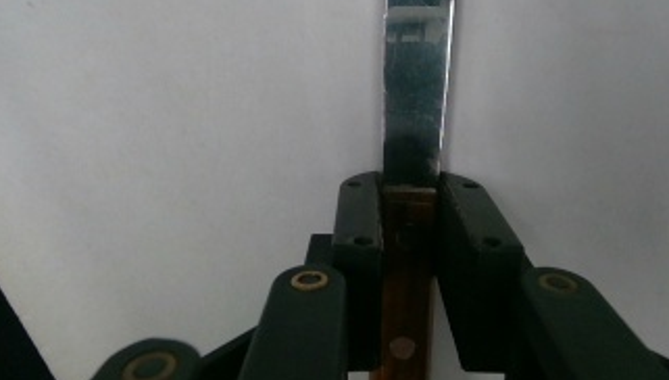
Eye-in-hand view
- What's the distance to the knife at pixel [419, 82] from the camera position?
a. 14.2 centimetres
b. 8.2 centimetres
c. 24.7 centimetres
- b.
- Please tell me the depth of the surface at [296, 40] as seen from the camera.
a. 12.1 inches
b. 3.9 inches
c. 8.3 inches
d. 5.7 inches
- b.
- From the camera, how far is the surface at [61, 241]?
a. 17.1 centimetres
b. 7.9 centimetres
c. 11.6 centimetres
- c.
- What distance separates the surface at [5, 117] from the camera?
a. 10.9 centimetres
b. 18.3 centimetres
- a.
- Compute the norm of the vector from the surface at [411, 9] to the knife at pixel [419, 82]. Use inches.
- 0.5 inches
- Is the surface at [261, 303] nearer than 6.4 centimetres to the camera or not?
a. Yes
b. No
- b.
